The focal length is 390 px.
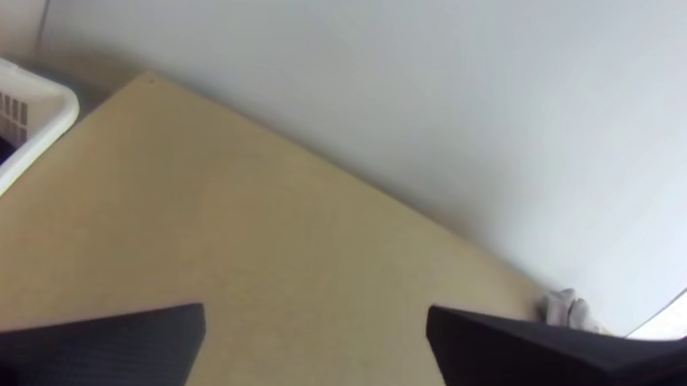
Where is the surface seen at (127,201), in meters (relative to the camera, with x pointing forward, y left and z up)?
(0.372, 0.232, -0.007)

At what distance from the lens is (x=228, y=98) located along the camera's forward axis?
69.0 cm

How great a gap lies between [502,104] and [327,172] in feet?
1.104

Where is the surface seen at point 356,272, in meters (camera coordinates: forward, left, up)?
(0.484, -0.017, -0.100)

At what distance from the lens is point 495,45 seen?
581 mm

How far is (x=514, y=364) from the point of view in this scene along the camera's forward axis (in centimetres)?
6.5

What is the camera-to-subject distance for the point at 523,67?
595 millimetres

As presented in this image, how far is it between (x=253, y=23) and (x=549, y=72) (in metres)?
0.518

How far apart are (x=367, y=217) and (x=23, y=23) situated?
34.88 inches

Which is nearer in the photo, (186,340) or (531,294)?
(186,340)

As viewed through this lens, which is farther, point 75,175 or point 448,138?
point 448,138

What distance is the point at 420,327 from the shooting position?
1.549ft

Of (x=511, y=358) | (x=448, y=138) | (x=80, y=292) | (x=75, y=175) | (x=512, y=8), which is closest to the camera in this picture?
(x=511, y=358)

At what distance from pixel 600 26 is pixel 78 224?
81.2 cm

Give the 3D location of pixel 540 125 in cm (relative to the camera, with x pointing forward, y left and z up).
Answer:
(65.1, -36.9, 13.0)

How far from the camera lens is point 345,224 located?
0.538 meters

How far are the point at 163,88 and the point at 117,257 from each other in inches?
12.79

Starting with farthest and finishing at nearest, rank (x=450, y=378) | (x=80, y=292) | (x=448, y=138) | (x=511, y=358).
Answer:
(x=448, y=138), (x=80, y=292), (x=450, y=378), (x=511, y=358)

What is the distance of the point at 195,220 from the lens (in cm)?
40.7

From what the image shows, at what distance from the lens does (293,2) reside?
578 mm

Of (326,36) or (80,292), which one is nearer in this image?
(80,292)

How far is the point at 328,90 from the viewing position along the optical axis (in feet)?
2.183

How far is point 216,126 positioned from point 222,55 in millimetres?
179
